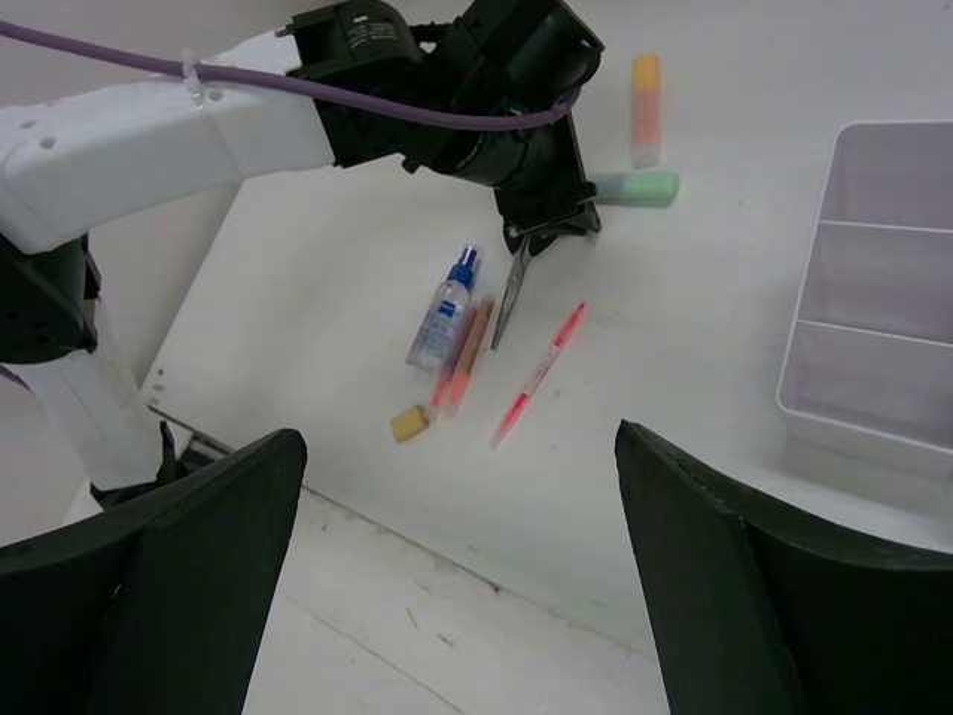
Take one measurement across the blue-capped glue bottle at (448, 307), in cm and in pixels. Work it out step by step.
Physical size ≈ 13.0 cm
Edge pixels: (421, 370), (474, 247)
Size in pixels = √((474 − 421)² + (370 − 247)²) = 134 px
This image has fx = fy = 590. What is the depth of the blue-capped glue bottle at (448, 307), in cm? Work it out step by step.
Distance from the camera = focal length × physical size ÷ size in pixels = 590 × 13.0 ÷ 134 = 57.2 cm
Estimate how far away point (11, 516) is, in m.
0.755
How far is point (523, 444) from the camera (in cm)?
49.2
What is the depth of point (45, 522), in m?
0.788
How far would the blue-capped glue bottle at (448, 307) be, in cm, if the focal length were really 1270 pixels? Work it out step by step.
Distance from the camera = focal length × physical size ÷ size in pixels = 1270 × 13.0 ÷ 134 = 123.2 cm
